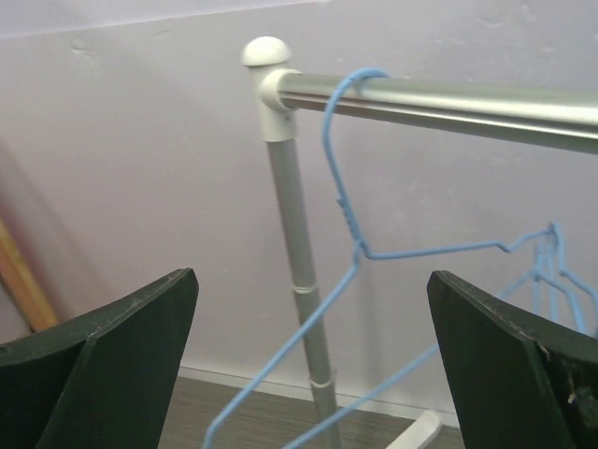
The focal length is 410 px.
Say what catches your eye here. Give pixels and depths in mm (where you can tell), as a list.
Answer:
- silver rail [505, 103]: 147 mm
- thin light-blue wire hanger [351, 223]

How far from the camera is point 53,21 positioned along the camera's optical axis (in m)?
0.512

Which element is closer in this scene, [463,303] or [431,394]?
[463,303]

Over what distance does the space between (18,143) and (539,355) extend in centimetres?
75.0

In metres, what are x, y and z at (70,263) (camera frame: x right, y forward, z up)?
(-0.412, 0.744, -0.070)

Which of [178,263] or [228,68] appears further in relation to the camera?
[178,263]

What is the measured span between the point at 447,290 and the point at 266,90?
0.175m

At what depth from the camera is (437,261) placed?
1.633 feet

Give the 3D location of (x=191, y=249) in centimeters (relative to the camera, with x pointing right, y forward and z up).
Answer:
(-16.5, 63.0, -3.8)

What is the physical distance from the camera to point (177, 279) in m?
0.134

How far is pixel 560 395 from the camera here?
0.222ft

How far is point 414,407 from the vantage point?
0.629 metres

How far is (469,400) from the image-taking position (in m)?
0.109

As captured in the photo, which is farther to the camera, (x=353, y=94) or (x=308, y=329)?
(x=308, y=329)

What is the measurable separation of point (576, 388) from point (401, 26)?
0.393 m

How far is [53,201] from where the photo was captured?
676 millimetres

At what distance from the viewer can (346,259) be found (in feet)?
1.780

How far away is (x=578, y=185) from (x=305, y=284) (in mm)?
302
